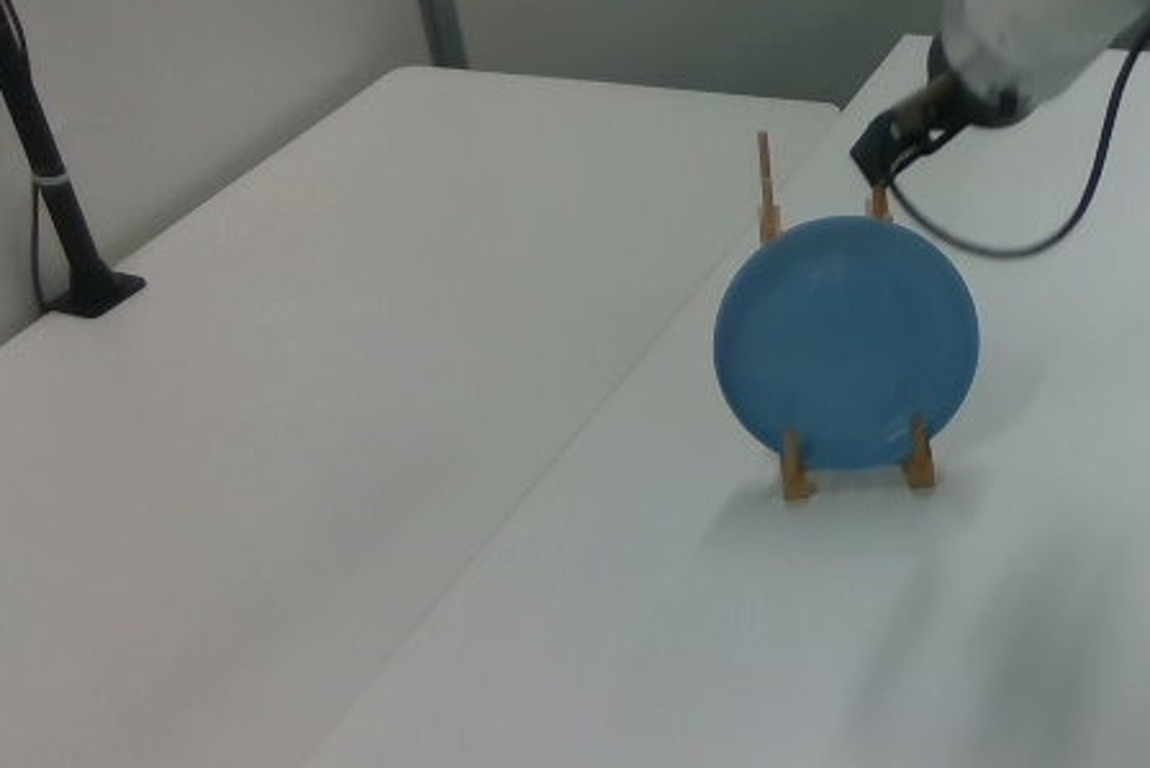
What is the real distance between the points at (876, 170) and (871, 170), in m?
0.011
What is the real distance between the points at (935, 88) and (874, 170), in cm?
7.2
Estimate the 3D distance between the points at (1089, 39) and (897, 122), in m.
0.169
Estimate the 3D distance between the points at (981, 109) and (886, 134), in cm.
6.5
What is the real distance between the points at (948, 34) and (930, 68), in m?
0.057
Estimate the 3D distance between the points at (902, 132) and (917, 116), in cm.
1.6
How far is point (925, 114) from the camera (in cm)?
94.2
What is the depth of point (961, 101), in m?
0.906
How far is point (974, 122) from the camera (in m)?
0.922
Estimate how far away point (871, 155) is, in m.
0.979
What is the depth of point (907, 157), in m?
0.982
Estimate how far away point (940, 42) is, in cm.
90.1
